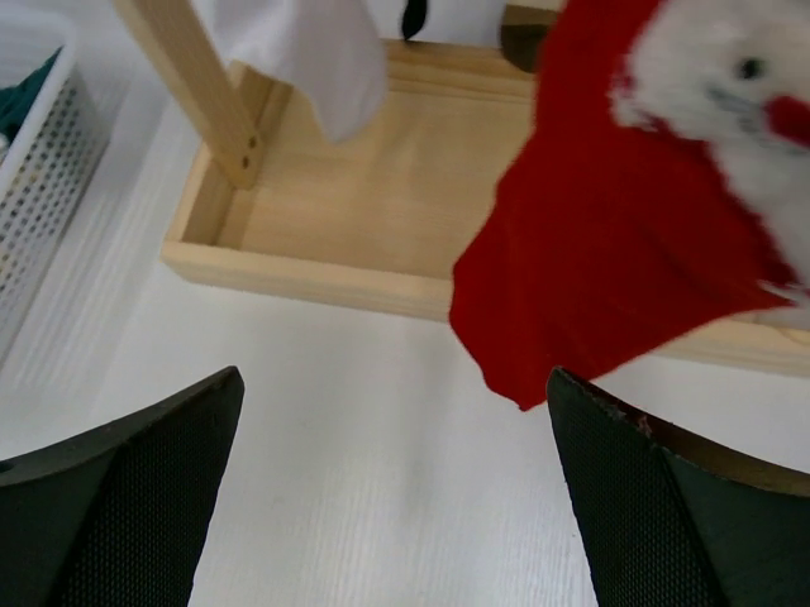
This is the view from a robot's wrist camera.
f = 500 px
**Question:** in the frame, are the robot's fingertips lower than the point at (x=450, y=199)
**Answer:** Yes.

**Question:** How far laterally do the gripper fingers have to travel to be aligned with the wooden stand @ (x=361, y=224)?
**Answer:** Left: 33 millimeters.

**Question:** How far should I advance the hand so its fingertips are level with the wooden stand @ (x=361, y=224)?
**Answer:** Approx. 249 millimeters.

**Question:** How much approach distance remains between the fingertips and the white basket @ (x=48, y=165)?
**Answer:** Approx. 263 millimeters.

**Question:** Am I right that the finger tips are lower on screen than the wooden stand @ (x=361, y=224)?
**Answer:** Yes.

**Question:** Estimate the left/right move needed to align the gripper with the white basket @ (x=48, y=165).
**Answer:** Left: 283 millimeters.

